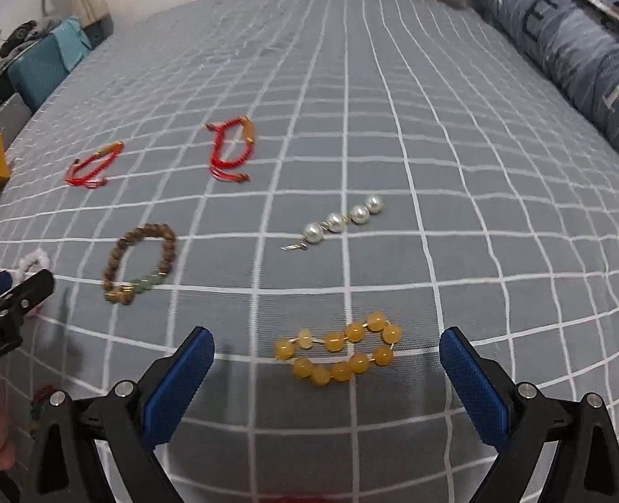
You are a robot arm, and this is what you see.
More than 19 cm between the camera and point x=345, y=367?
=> no
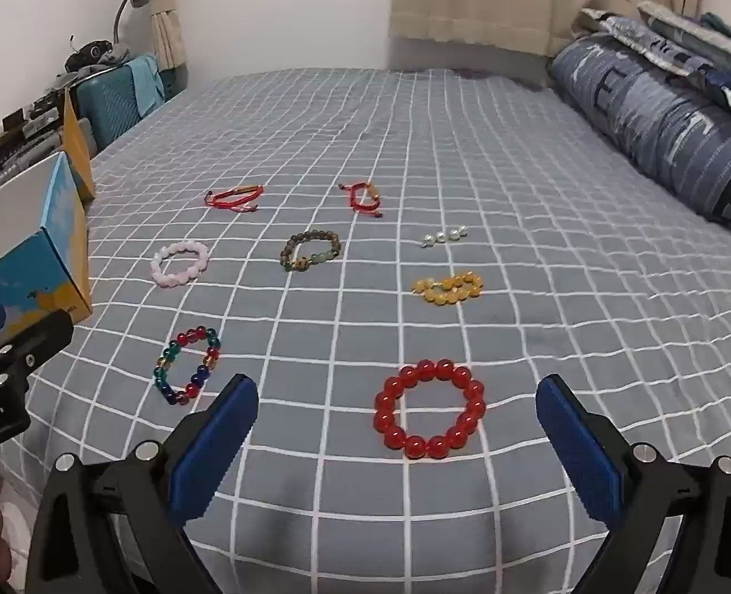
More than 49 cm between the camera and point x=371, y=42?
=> yes
